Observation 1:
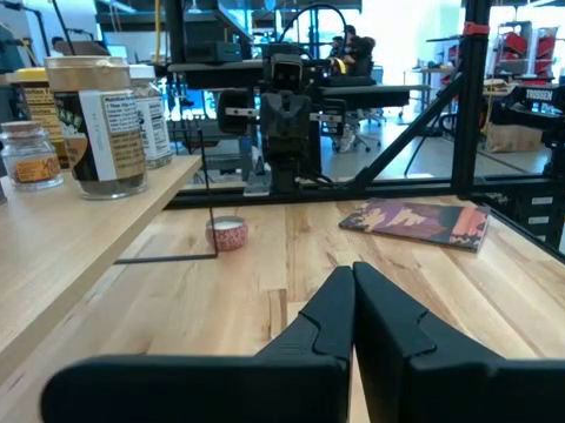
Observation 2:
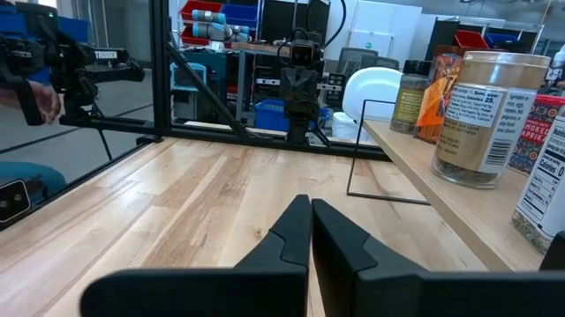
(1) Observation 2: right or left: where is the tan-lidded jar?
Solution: Right
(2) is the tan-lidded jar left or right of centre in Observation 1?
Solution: Left
